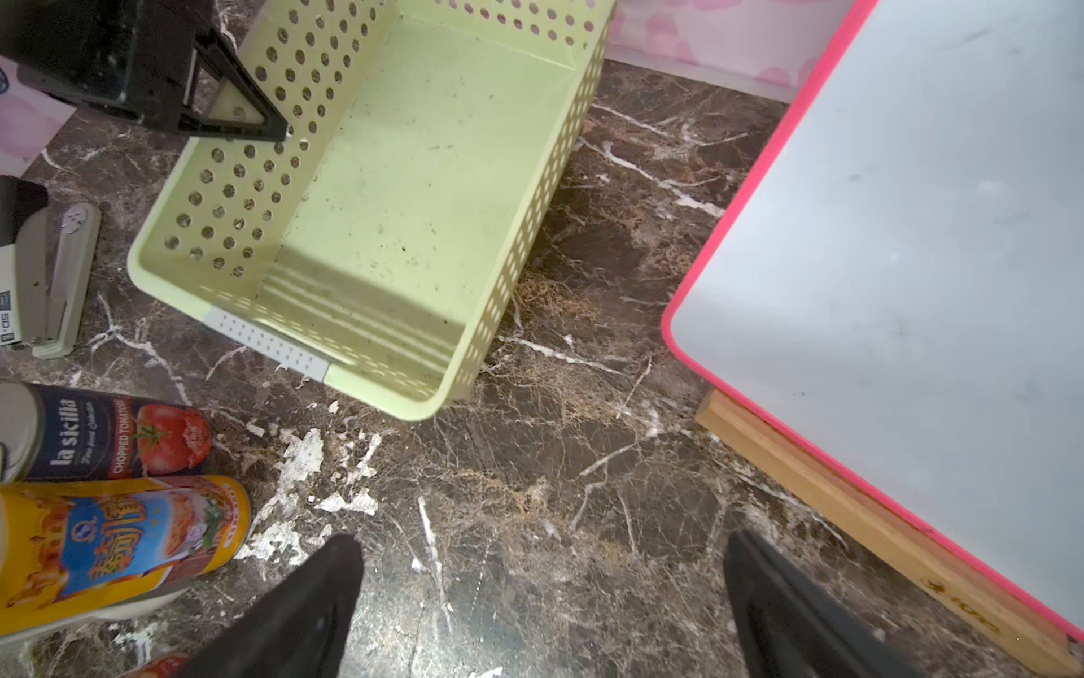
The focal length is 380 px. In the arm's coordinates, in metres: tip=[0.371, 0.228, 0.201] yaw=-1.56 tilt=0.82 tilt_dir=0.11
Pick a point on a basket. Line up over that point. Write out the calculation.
Basket: at (344, 243)
Where the gripper would land: (566, 513)
Offset right in the picture ≈ -0.183 m
Offset up in the picture ≈ 0.197 m
Picture right, in the arm's axes = (cos(yaw), sin(yaw)) = (cos(-1.56), sin(-1.56)) = (0.011, -1.000)
Picture up, in the arm's axes = (-sin(yaw), cos(yaw)) = (1.000, 0.011)
Move = offset right × picture right + offset up × picture up = -0.183 × (0.011, -1.000) + 0.197 × (1.000, 0.011) = (0.195, 0.185) m
New position = tip + move = (0.371, 0.228) + (0.195, 0.185) = (0.566, 0.413) m
Length of the move = √(0.195² + 0.185²) = 0.269 m
Lined up to begin with (within 0.02 m)? 0.269 ≥ 0.02, so no
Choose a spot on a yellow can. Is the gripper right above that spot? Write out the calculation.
Yellow can: at (99, 540)
Where the gripper would land: (566, 513)
Offset right in the picture ≈ -0.243 m
Offset up in the picture ≈ -0.010 m
Picture right, in the arm's axes = (cos(yaw), sin(yaw)) = (cos(-1.56), sin(-1.56)) = (0.011, -1.000)
Picture up, in the arm's axes = (-sin(yaw), cos(yaw)) = (1.000, 0.011)
Move = offset right × picture right + offset up × picture up = -0.243 × (0.011, -1.000) + (-0.010) × (1.000, 0.011) = (-0.013, 0.243) m
New position = tip + move = (0.371, 0.228) + (-0.013, 0.243) = (0.358, 0.471) m
Length of the move = √((-0.013)² + 0.243²) = 0.243 m
Lined up (within 0.02 m)? 0.243 ≥ 0.02, so no
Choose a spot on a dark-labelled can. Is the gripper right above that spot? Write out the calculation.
Dark-labelled can: at (130, 431)
Where the gripper would land: (566, 513)
Offset right in the picture ≈ -0.294 m
Offset up in the picture ≈ 0.047 m
Picture right, in the arm's axes = (cos(yaw), sin(yaw)) = (cos(-1.56), sin(-1.56)) = (0.011, -1.000)
Picture up, in the arm's axes = (-sin(yaw), cos(yaw)) = (1.000, 0.011)
Move = offset right × picture right + offset up × picture up = -0.294 × (0.011, -1.000) + 0.047 × (1.000, 0.011) = (0.044, 0.295) m
New position = tip + move = (0.371, 0.228) + (0.044, 0.295) = (0.415, 0.523) m
Length of the move = √(0.044² + 0.295²) = 0.298 m
Lined up (within 0.02 m)? 0.298 ≥ 0.02, so no
